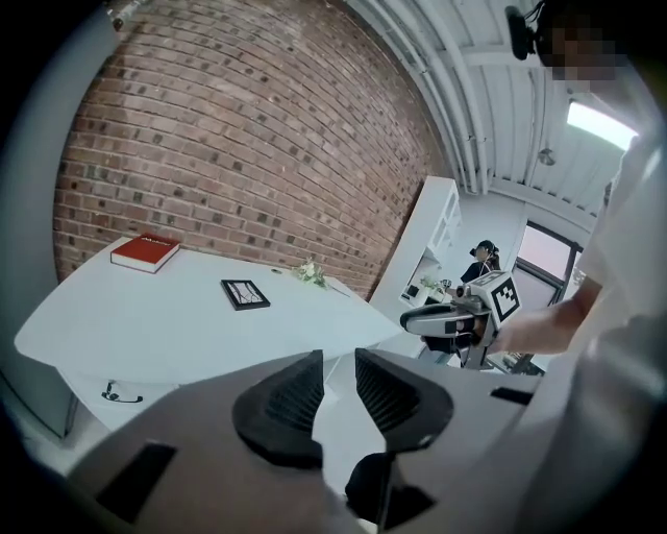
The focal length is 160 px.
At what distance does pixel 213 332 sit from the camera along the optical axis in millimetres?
286

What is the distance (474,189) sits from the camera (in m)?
1.690

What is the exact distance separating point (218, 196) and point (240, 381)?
0.746 metres

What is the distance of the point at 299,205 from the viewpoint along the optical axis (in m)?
0.779

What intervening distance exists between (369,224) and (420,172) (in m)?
0.825

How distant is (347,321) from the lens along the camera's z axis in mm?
618

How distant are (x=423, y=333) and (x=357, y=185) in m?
0.964

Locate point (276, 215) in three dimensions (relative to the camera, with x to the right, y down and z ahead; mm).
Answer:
(-291, -266, 730)

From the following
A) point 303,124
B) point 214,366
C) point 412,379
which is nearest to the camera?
point 412,379

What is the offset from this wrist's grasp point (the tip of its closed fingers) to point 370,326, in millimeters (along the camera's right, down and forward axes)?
(145, 200, 546)

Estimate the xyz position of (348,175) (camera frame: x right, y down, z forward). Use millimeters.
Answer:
(79, -562, 865)

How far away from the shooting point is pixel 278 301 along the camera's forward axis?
0.537 meters

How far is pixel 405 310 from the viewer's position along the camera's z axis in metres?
1.234

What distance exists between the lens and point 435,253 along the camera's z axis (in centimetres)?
140.1

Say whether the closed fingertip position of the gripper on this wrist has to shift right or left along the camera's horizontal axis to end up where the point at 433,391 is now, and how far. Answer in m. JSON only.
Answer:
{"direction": "right", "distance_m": 0.032}

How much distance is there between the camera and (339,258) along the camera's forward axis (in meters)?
1.104

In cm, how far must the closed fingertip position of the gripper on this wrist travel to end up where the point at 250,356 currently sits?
29.0

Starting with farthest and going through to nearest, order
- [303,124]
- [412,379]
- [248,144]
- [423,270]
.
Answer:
1. [423,270]
2. [303,124]
3. [248,144]
4. [412,379]

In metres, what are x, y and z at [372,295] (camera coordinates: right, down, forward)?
(0.388, 0.281, 1.609)

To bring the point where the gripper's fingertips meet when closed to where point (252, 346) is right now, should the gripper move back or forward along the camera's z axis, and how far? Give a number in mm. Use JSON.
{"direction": "forward", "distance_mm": 201}

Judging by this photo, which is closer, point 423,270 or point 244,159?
point 244,159

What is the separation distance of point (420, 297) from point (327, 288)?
87.6 cm

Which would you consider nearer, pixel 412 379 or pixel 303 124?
pixel 412 379

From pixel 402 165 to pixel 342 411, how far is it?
184.5 cm

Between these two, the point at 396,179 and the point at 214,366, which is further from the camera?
the point at 396,179

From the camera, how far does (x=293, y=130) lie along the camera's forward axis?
1.913ft

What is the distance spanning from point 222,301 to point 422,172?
1.805 meters
